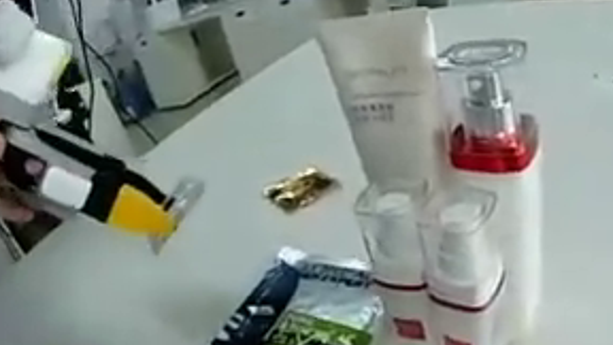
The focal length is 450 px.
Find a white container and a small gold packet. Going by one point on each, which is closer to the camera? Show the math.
White container: pixel (462, 267), depth: about 16.6 cm
Small gold packet: pixel (301, 188), depth: about 46.3 cm
Comparison: 16.6 < 46.3
Closer: white container
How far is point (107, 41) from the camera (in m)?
3.685
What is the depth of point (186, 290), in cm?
36.7
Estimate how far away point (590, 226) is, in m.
0.295
